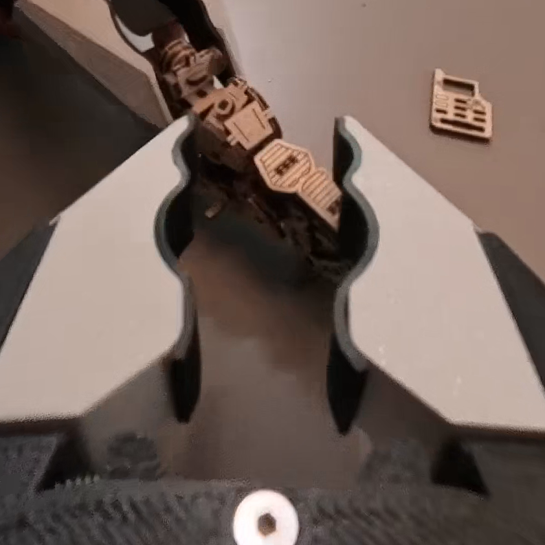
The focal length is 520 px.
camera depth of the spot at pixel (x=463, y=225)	94 millimetres
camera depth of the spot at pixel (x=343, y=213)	109 millimetres
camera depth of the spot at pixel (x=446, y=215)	96 millimetres
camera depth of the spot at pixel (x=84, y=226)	93 millimetres
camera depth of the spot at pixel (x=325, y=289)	204 millimetres
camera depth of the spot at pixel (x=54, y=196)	209 millimetres
